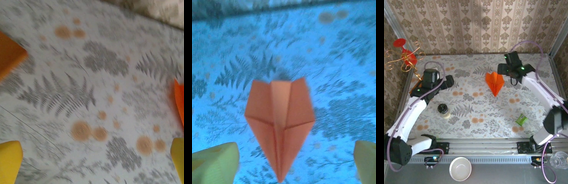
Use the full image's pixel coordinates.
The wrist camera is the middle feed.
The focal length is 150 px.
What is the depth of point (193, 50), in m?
0.406
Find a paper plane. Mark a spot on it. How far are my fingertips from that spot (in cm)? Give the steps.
Where the fingertips would meet: pixel (296, 148), depth ~ 9.3 cm
Paper plane: pixel (280, 119), depth ~ 30.2 cm
Ahead = object depth - fingertip depth = 30.2 - 9.3 = 20.9 cm
Right of the fingertips ~ -3.0 cm
Down from the fingertips ~ 1.9 cm
Straight-line distance = sqrt(ahead**2 + right**2 + down**2) = sqrt(20.9**2 + (-3.0)**2 + 1.9**2) = 21.2 cm
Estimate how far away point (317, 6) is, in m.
0.399
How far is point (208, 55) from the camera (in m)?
0.395
